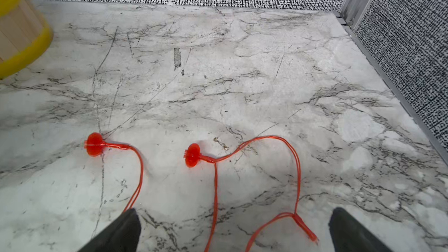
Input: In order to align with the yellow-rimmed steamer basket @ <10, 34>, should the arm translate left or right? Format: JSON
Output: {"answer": "left"}
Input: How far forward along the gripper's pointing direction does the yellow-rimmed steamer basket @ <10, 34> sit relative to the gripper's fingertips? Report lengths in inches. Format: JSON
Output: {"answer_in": 6.7}
